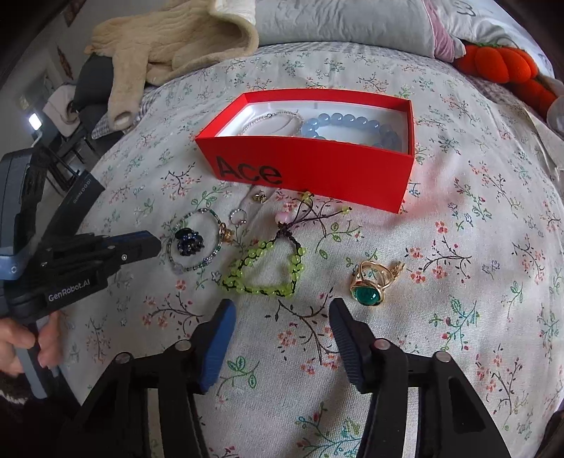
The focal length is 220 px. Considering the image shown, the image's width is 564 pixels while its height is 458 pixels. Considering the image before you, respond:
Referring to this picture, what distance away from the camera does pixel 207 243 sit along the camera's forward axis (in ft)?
0.59

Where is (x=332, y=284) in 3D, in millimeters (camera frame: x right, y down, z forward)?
(32, 23, 138)

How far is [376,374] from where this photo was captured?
2.47 inches

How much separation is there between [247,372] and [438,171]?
231 mm

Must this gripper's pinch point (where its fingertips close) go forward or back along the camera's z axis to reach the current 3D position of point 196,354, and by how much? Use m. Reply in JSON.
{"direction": "back", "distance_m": 0.058}

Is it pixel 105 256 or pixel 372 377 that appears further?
pixel 105 256

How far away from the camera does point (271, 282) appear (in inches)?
5.60

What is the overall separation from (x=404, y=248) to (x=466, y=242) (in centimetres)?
6.0

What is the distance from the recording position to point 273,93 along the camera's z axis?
187mm

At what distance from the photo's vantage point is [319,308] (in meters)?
0.13

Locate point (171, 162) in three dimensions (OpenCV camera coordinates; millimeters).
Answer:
(-148, -114, 246)

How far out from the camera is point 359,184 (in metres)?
0.14

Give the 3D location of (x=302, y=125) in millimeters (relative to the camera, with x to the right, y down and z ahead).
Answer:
(17, -104, 164)

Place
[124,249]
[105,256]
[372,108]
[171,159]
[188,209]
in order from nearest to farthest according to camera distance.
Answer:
[105,256], [124,249], [372,108], [188,209], [171,159]

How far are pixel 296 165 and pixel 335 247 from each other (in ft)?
0.22

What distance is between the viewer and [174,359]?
6.5cm

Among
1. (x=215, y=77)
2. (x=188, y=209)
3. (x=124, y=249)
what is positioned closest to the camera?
(x=124, y=249)

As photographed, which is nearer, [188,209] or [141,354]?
[141,354]

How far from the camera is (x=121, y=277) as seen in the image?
7.03 inches

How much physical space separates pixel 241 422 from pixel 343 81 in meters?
0.46

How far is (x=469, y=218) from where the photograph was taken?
13.1 centimetres

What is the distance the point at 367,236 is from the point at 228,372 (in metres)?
0.13

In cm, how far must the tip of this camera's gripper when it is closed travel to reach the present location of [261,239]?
5.7

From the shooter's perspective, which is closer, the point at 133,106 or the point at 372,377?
the point at 372,377

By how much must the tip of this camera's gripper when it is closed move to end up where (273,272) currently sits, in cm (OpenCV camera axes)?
(-0.8, -2.0, 1.6)

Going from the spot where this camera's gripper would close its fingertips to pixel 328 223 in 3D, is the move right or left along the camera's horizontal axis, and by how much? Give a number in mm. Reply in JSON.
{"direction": "right", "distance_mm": 32}

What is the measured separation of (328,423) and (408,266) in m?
0.11
